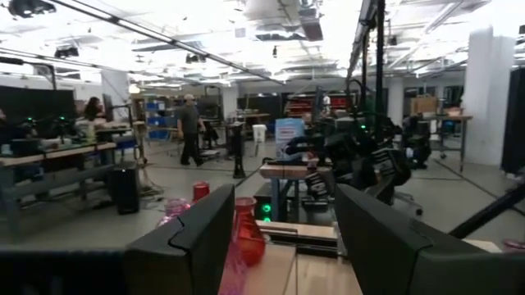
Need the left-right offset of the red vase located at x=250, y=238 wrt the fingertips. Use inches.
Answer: 1.3 in left
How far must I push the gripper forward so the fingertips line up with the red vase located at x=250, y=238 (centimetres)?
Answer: Approximately 25.3 cm
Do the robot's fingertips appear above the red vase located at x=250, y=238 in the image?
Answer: Yes
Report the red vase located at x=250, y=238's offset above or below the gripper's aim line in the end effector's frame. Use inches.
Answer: 8.7 in down
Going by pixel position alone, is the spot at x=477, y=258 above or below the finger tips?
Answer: Below
